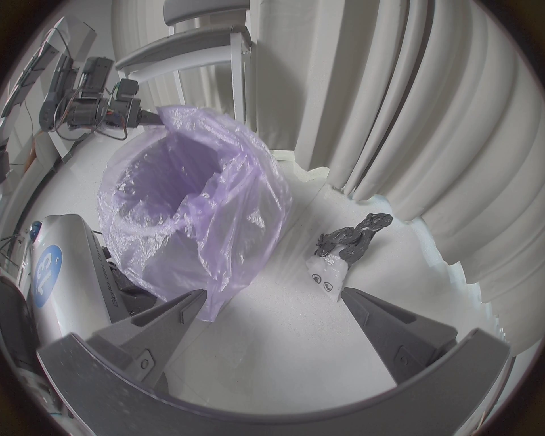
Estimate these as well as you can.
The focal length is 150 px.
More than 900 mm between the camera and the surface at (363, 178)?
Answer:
no
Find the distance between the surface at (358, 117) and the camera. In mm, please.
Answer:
277 mm
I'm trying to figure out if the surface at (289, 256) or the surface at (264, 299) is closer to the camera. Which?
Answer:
the surface at (264, 299)
